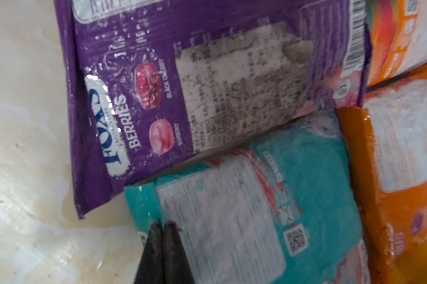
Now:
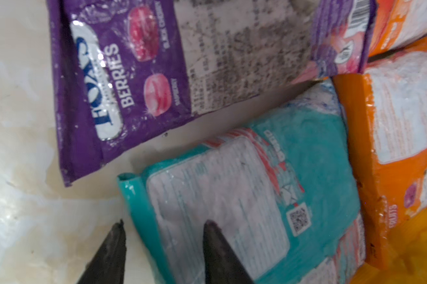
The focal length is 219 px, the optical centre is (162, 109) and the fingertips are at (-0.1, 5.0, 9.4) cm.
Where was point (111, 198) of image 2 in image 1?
[119, 226]
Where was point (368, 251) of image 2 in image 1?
[373, 278]
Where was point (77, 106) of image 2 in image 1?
[90, 147]
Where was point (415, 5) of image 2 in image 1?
[417, 35]
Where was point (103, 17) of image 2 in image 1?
[112, 71]
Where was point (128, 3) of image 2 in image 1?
[134, 60]
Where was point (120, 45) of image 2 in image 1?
[127, 95]
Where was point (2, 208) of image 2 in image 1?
[23, 237]
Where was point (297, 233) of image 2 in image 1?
[294, 254]
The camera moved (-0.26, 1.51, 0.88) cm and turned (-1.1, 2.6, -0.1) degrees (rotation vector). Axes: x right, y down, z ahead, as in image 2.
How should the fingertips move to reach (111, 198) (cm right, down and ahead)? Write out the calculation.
In image 1: (119, 226)
Lens distortion: small, but non-square pixels can throw off triangulation
Estimated depth: about 10.6 cm
Right of the camera: about -2.5 cm
Down from the camera: about 4.1 cm
From the fingertips = (right, down, depth) - fingertips = (-2.5, 4.1, 10.6) - (-0.1, 5.0, 9.4) = (-2.4, -0.9, 1.2) cm
Between the fingers? no
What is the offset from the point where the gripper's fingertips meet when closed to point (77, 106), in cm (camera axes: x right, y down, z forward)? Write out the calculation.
In image 1: (90, 147)
Lens distortion: small
Without the rotation = (90, 147) rotated by (1.1, -2.6, 0.1) degrees = (79, 143)
Disparity in y = 143 - 106 = 37 px
Pixels from centre = 143 - 109 = 34 px
Depth = (focal length * move down - pixels from centre * move ahead) / disparity = (219 * 1.51 - 34 * 0.88) / 37 = (330.69 - 29.92) / 37 = 300.77 / 37 = 8.1 cm
Right of the camera = (x - centre x) * depth / focal length = (77 - 162) * 8.1 / 219 = -3.1 cm
Down from the camera = (y - centre y) * depth / focal length = (106 - 109) * 8.1 / 219 = -0.1 cm
From the fingertips = (right, down, depth) - fingertips = (-3.1, -0.1, 8.1) - (-0.1, 5.0, 9.4) = (-3.0, -5.1, -1.3) cm
Between the fingers? no
